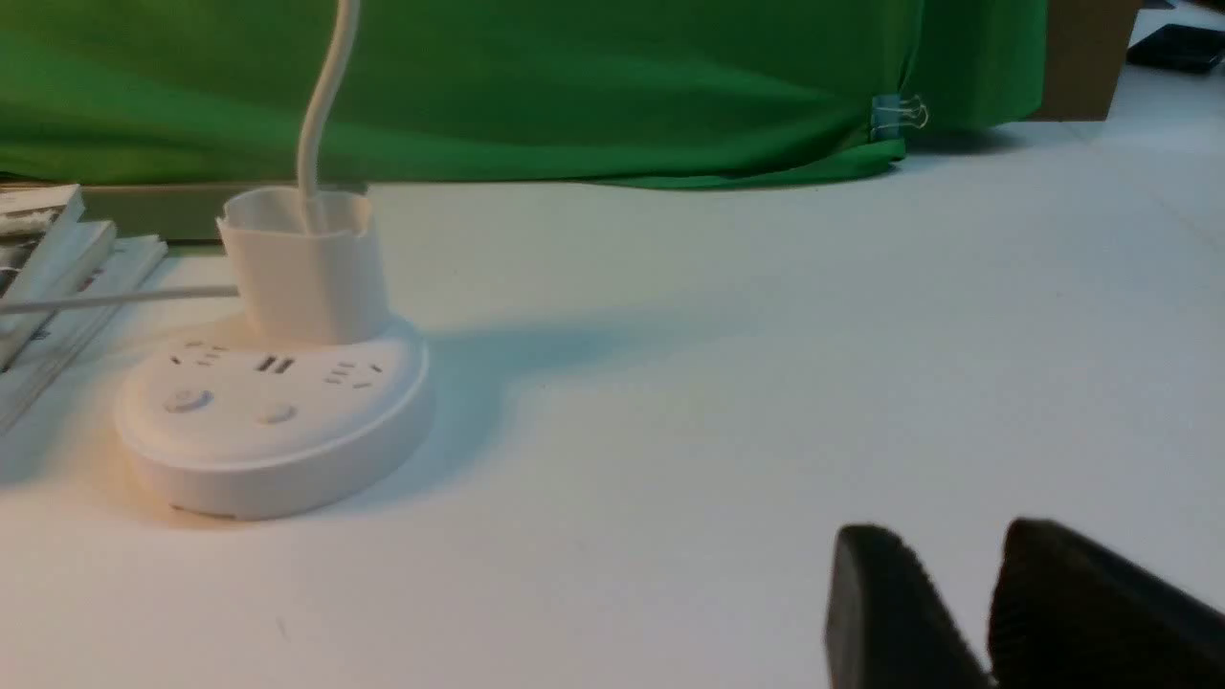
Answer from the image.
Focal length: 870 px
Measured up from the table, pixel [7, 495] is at 0cm.
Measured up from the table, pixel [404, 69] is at 8cm.
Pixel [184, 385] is 3cm above the table.
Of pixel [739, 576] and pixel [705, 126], pixel [705, 126] is higher.
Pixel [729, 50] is 9cm above the table.
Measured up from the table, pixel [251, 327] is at 3cm.
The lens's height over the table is 25cm.
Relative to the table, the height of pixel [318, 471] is 2cm.
